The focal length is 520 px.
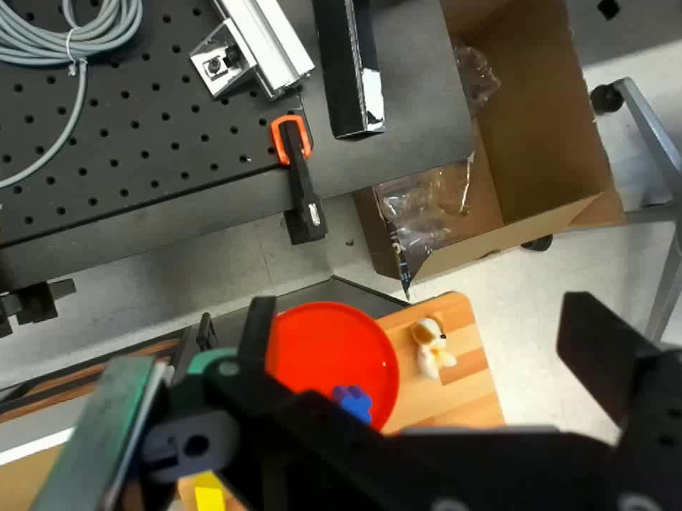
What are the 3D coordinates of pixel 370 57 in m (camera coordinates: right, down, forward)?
(0.029, -0.196, 0.517)

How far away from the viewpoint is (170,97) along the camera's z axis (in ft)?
1.584

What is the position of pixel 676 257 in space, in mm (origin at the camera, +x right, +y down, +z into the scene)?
(738, 4, 1158)

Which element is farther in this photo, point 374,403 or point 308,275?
point 308,275

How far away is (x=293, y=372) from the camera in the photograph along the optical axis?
1.988 feet

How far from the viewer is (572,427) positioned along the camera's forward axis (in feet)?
4.370

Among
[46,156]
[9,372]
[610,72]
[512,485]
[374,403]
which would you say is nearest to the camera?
[512,485]

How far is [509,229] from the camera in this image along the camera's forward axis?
0.901 metres

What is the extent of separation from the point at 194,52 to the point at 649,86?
1253mm

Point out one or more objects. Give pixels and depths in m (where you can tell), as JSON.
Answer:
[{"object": "blue block", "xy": [354, 403]}, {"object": "plate", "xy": [333, 348], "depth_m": 0.612}]

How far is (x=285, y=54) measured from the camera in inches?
18.97

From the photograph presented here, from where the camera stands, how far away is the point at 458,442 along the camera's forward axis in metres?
0.094

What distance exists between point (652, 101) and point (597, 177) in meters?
0.570

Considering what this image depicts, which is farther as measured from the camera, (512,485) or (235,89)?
(235,89)

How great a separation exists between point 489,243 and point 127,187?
647 mm

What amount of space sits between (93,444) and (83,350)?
45.84 inches

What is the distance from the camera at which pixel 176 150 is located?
1.608ft

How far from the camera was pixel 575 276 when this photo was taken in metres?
1.311
